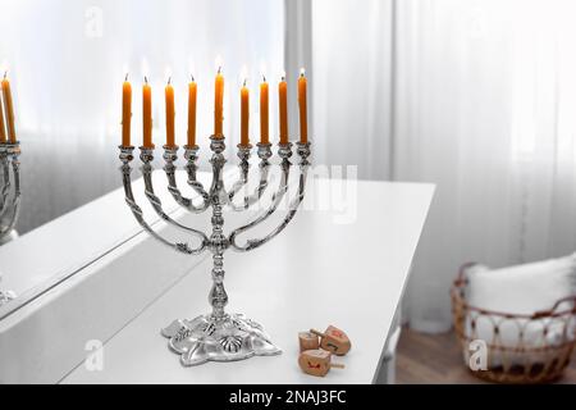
Input: Quick check: the wooden dreidel at column 316, row 363 wider than 0.05 m? Format: JSON
Output: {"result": false}
Input: How long do you think the lit candle at column 302, row 108 is, in metres? Format: JSON
Output: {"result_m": 0.1}
Input: Measure longest side of the menorah stem at column 218, row 231. (in metres) Format: JSON
Output: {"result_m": 0.2}
Input: Camera distance of the menorah base, in metres? Format: JSON
Output: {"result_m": 1.7}
Input: Bigger object, the menorah base or the wooden dreidel at column 316, row 363? answer pls
Format: JSON
Output: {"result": "menorah base"}
